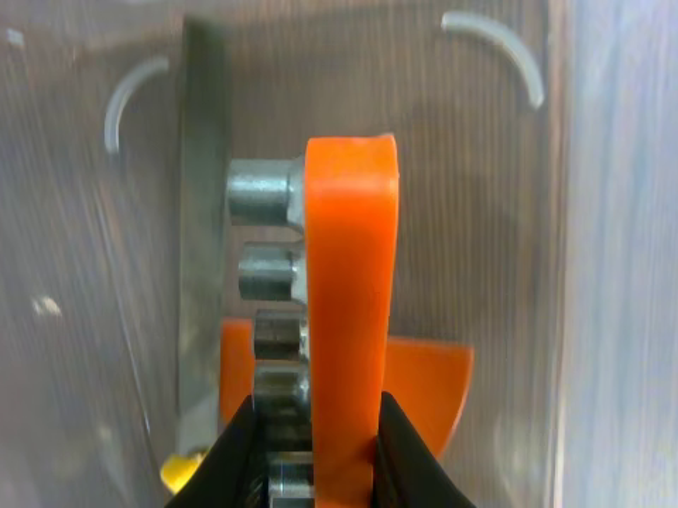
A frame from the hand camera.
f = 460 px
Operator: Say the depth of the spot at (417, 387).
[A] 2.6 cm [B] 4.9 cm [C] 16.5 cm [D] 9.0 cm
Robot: [C]
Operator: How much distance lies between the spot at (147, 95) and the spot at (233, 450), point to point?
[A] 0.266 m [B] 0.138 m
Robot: [B]
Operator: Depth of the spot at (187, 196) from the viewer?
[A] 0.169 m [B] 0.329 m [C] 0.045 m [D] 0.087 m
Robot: [A]
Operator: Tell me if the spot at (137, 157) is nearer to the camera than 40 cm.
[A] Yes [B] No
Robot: [A]
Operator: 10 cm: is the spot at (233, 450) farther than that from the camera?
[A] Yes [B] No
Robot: [B]
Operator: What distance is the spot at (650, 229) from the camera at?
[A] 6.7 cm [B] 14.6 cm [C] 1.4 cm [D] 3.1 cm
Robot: [B]
